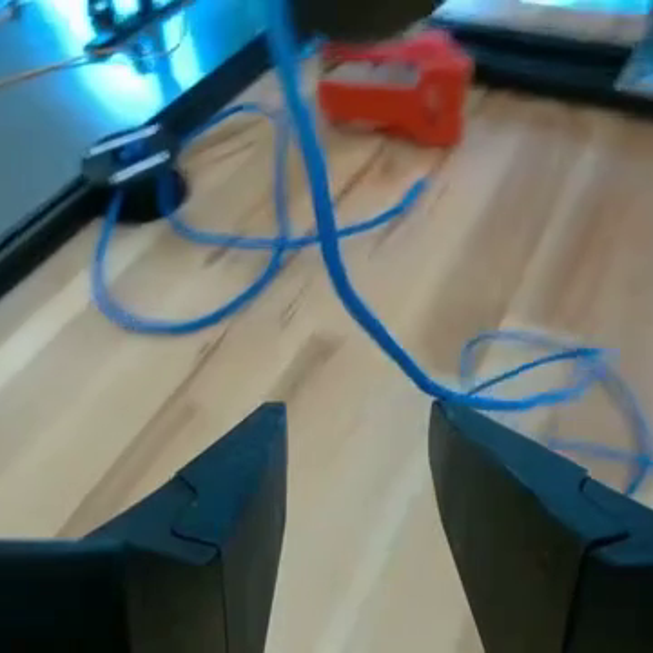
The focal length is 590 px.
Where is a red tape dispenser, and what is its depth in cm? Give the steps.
Location: (392, 84)
Endpoints: (324, 69), (465, 93)
Apparent span = √((465 - 324)² + (93 - 69)²) = 143 px
Real span ≈ 10.2 cm
Depth = focal length · real span / apparent span = 590 · 10.2 / 143 = 42.1 cm
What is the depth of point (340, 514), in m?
0.256
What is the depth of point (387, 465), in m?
0.269
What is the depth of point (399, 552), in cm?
24.3
